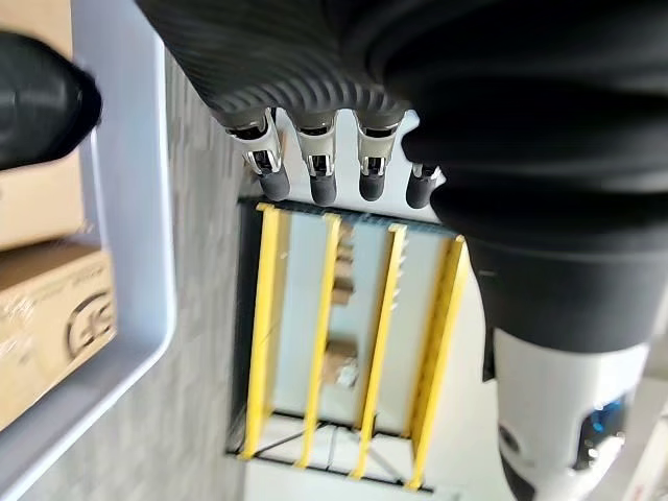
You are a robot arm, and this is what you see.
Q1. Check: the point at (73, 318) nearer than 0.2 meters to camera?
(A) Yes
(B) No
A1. B

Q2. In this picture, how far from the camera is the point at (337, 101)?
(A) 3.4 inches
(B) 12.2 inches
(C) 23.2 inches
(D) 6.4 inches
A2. A

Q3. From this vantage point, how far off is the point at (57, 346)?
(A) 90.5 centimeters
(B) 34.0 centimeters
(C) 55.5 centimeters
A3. B

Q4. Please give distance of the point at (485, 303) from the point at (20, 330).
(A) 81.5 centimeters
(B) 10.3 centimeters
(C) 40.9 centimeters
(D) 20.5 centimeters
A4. C

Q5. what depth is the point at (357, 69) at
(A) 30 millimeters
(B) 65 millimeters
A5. B

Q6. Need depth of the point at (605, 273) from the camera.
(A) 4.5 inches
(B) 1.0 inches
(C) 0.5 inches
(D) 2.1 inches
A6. D

